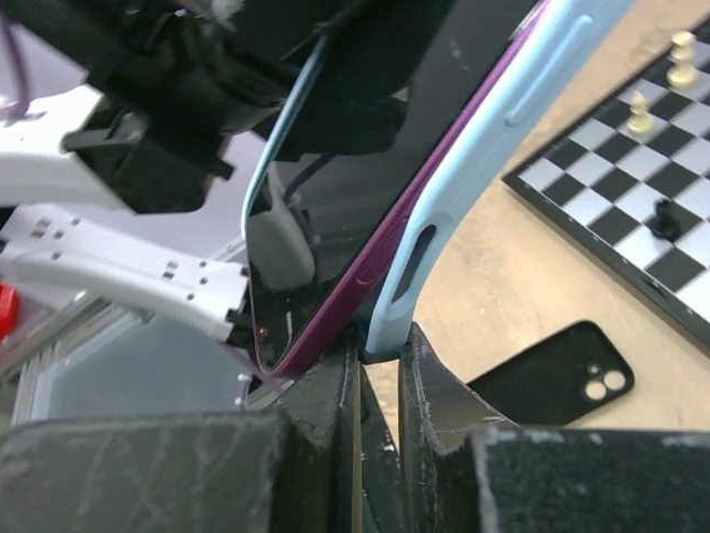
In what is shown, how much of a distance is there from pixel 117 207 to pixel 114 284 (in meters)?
0.151

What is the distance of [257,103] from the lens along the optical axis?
0.690ft

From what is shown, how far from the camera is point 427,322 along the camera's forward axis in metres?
0.525

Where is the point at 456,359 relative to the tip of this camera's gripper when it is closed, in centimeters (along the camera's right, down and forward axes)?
(9.5, 6.6, 33.5)

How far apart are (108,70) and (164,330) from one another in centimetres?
57.6

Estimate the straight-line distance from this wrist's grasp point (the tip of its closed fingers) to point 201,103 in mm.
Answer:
153

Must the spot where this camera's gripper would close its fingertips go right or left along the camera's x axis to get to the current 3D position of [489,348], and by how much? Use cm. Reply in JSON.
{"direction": "right", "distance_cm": 12.6}

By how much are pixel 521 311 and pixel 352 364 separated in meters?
0.405

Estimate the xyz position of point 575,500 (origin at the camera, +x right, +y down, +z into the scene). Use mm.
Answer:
(14, 15, 29)

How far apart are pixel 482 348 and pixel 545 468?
0.463 m

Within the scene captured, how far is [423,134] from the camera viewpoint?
0.086 m

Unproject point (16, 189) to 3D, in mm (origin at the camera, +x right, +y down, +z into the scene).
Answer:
(-207, -47, 308)

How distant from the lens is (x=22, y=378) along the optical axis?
0.876 metres

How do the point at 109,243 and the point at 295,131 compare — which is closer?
the point at 295,131

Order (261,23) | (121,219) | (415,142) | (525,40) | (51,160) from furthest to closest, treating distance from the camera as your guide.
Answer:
(121,219)
(51,160)
(261,23)
(415,142)
(525,40)

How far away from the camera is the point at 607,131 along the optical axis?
50.8cm

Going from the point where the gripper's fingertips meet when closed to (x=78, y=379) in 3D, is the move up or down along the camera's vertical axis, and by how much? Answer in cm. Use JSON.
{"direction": "down", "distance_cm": 15.1}

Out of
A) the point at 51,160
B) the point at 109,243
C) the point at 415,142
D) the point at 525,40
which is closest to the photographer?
the point at 525,40

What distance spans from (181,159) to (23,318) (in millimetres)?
1056

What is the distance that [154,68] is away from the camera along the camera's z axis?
22.1cm

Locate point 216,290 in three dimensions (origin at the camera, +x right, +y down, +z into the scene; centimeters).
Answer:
(-12.3, 2.2, 44.3)

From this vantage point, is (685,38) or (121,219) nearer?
(685,38)

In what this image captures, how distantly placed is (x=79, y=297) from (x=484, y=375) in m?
0.865

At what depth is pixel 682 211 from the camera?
419 mm

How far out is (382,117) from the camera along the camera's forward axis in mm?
101

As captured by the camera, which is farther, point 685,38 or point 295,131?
point 685,38

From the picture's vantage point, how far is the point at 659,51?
1.816 feet
